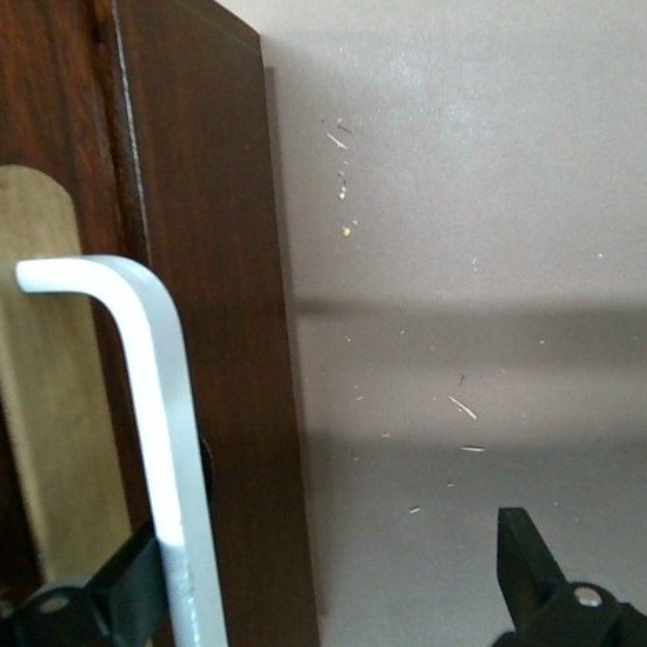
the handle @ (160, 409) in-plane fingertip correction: Left 3.6 cm / up 4.9 cm
